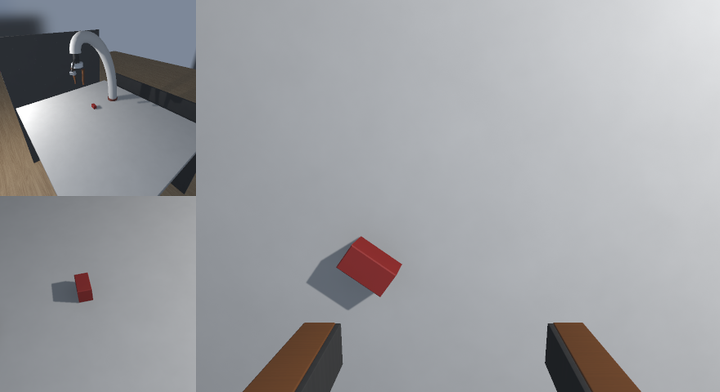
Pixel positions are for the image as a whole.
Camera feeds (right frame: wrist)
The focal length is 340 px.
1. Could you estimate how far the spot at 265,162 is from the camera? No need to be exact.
Approximately 13 inches.
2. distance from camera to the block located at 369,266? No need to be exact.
Approximately 12 inches.
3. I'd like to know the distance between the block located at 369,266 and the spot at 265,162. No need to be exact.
Approximately 6 inches.
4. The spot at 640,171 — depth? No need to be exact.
Approximately 12 inches.
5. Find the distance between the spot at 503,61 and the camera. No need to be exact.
Approximately 12 inches.
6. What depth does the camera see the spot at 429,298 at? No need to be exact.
Approximately 13 inches.
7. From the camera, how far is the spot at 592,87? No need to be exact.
Approximately 12 inches.
